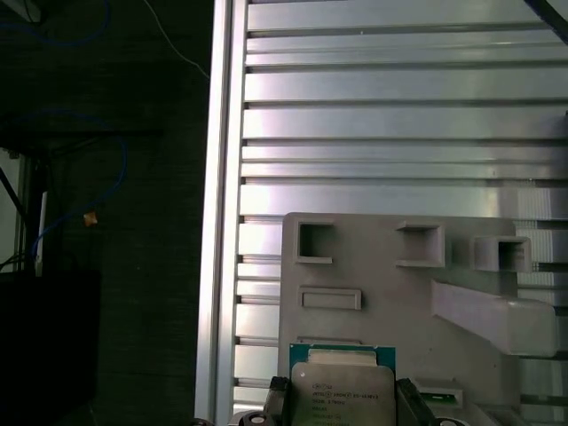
* **cpu (x, y):** (342, 394)
* **viewer distance to pixel (508, 220):** 326 millimetres.
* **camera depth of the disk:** Not found.
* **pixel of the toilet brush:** No toilet brush in this image.
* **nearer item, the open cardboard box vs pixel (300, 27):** No open cardboard box in this image.
